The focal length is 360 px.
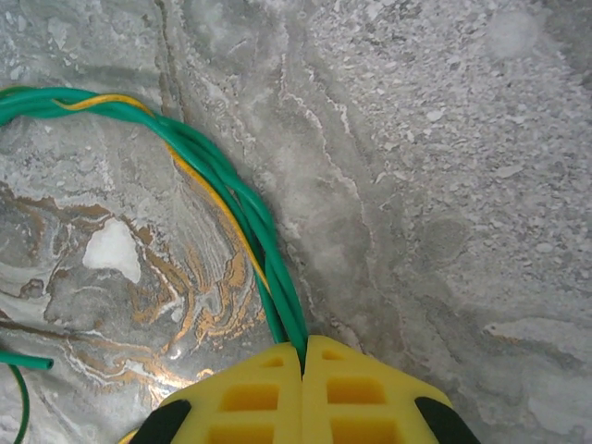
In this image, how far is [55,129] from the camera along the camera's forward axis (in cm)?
11.8

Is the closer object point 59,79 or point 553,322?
point 553,322

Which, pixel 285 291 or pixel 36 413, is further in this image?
pixel 36 413

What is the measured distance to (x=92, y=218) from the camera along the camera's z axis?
11.4 centimetres

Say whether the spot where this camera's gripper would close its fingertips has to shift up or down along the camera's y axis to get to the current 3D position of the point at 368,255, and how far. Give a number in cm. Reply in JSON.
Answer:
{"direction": "up", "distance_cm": 2.7}

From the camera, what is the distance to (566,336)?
0.280ft

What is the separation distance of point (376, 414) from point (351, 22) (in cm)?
9.5

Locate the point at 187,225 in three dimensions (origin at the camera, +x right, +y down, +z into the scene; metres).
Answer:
(-0.033, 0.001, 0.107)

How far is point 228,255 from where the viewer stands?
104mm

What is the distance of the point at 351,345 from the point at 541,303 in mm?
48

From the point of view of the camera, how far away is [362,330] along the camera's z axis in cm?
9.6

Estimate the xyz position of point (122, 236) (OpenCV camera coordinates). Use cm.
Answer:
(-5.4, 0.4, 11.2)

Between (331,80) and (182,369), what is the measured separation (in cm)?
9.4

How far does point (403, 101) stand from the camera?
0.311ft

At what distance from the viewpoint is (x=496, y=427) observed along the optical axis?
0.290 ft

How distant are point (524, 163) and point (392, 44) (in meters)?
0.04

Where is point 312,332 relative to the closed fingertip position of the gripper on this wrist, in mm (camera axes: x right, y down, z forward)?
(3, -5, 5)

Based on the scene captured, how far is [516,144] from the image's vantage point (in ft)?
0.29

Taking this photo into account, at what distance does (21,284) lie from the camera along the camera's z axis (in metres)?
0.12

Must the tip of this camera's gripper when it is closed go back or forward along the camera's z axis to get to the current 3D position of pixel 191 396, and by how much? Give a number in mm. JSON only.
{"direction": "back", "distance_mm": 28}

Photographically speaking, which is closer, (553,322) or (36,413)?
(553,322)

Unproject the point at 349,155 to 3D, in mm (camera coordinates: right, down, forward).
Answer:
(14, -18, 98)

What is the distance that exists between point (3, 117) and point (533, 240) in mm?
164

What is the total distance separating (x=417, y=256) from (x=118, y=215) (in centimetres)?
9.0

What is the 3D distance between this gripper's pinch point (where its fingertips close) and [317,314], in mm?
12
